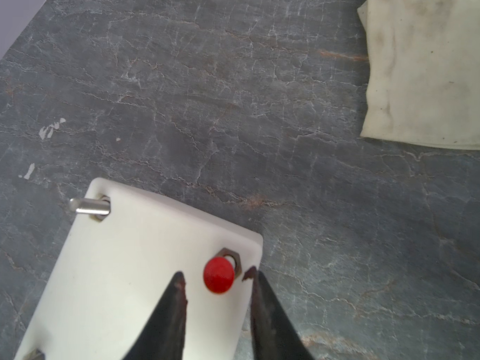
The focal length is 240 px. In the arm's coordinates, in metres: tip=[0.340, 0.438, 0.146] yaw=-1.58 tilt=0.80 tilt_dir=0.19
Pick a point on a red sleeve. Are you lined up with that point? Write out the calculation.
Red sleeve: at (218, 278)
Going straight down, the gripper lands at: (217, 287)
Gap right in the image ≈ 0.000 m
Gap up in the image ≈ 0.003 m
Image right, in the arm's axes = (cos(yaw), sin(yaw)) = (cos(-1.58), sin(-1.58)) = (-0.009, -1.000)
Image up, in the arm's axes = (-sin(yaw), cos(yaw)) = (1.000, -0.009)
Move = gap right × image right + gap up × image up = 0.000 × (-0.009, -1.000) + 0.003 × (1.000, -0.009) = (0.003, 0.000) m
Goal = tip + move = (0.340, 0.438) + (0.003, 0.000) = (0.343, 0.438) m
Length of the move = √(0.003² + 0.000²) = 0.003 m
Lined up (within 0.02 m)? 0.003 < 0.02, so yes
